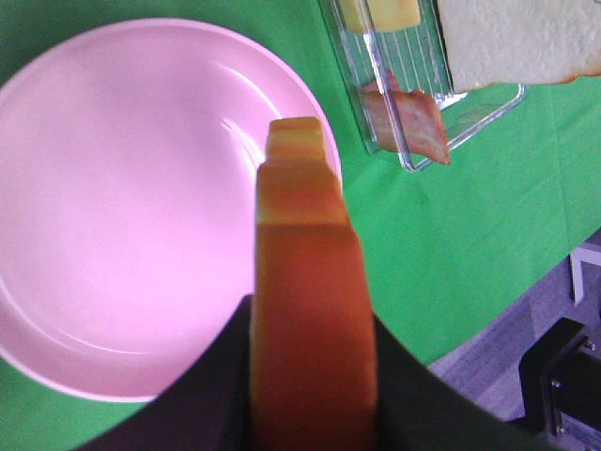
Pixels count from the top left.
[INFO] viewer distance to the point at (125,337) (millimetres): 265
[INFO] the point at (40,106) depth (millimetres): 222
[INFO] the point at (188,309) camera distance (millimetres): 286
